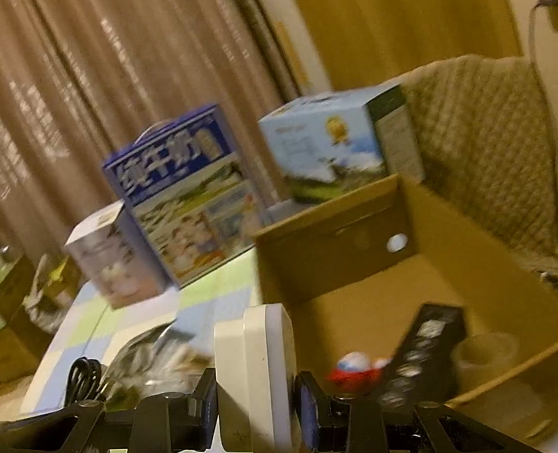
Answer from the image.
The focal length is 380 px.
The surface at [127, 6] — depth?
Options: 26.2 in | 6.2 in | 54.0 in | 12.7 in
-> 54.0 in
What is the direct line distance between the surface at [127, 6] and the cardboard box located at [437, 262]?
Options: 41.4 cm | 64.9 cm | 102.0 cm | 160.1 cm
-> 160.1 cm
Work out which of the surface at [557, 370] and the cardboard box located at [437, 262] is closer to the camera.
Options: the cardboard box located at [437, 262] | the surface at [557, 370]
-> the surface at [557, 370]
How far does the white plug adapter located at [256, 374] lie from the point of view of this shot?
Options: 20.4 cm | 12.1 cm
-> 12.1 cm
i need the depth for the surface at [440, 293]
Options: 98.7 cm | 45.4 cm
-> 45.4 cm
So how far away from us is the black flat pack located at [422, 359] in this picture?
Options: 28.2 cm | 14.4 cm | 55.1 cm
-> 28.2 cm
